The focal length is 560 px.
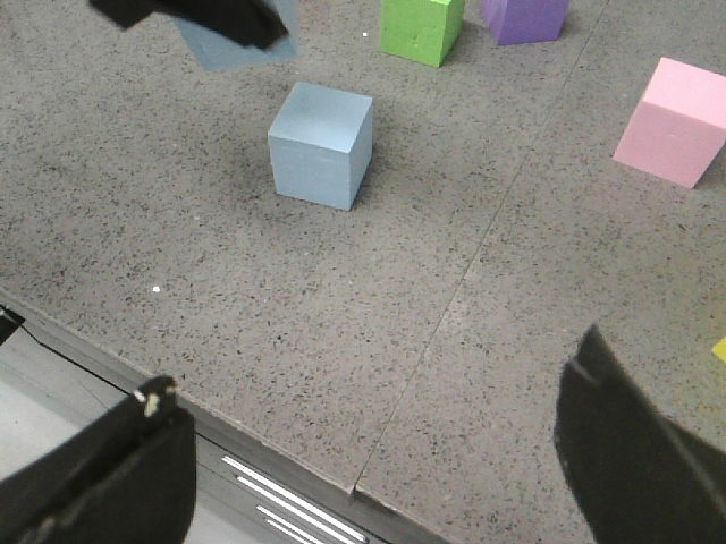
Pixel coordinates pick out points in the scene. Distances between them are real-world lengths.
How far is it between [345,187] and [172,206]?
0.13 meters

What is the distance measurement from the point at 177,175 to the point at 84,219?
7.3 centimetres

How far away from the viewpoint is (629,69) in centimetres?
51.6

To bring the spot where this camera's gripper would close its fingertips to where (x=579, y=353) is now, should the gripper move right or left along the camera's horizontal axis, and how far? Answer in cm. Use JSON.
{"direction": "right", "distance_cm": 4.1}

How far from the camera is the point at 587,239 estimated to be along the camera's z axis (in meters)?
0.40

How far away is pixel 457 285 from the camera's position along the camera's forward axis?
380 millimetres

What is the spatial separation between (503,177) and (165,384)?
1.224 ft

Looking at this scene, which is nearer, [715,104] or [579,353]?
[579,353]

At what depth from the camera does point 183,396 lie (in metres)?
0.33

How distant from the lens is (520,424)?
327 millimetres

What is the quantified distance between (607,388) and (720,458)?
23mm

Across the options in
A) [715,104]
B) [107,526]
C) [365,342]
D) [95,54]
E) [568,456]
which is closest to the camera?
[107,526]

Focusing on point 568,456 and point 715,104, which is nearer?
point 568,456

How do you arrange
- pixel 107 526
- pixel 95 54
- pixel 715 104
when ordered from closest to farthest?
pixel 107 526, pixel 715 104, pixel 95 54

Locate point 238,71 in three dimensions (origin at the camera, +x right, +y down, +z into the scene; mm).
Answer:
(-109, -168, 505)

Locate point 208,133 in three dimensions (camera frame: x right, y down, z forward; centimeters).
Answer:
(-12.4, -10.3, 46.0)

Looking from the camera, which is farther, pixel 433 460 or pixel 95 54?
pixel 95 54

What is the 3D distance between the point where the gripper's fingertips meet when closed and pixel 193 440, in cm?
3.9

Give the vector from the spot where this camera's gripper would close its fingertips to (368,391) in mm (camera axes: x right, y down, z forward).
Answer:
(2, 48, 220)

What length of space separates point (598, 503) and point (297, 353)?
0.27 metres

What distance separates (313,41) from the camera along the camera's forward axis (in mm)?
534

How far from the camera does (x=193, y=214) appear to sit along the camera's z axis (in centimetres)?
41.2

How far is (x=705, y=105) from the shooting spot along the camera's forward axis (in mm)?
399

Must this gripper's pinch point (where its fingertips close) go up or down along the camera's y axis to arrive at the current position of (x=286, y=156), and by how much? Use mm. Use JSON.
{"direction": "up", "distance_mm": 103}

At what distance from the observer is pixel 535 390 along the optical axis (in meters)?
0.34

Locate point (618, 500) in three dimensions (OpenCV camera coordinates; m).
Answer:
(0.042, 0.039, 0.091)

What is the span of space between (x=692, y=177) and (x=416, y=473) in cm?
30.7
